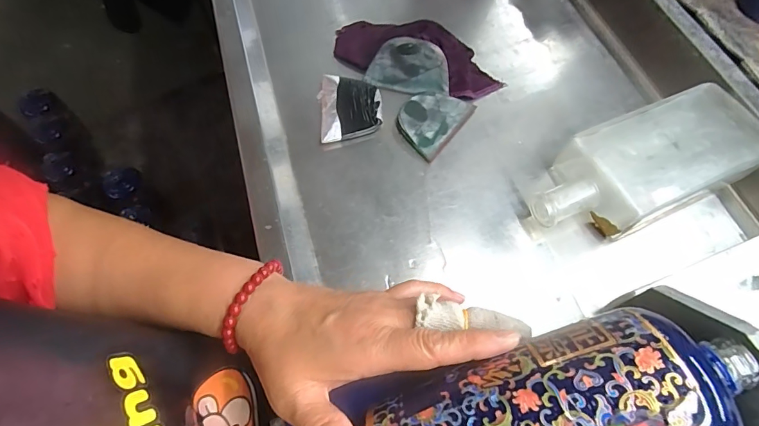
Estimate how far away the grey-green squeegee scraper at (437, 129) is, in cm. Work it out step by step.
Edges: (472, 103), (424, 159)
True size ~ 7.4 cm
Apparent size = sqrt((472 - 424)**2 + (159 - 103)**2) = 74 px
Focal length ~ 430 px
Distance from the camera = focal length * true size / apparent size = 430 * 7.4 / 74 = 43.0 cm
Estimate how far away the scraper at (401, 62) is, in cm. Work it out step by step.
Edges: (365, 71), (449, 85)
True size ~ 8.8 cm
Apparent size = sqrt((449 - 365)**2 + (85 - 71)**2) = 85 px
Distance from the camera = focal length * true size / apparent size = 430 * 8.8 / 85 = 44.5 cm
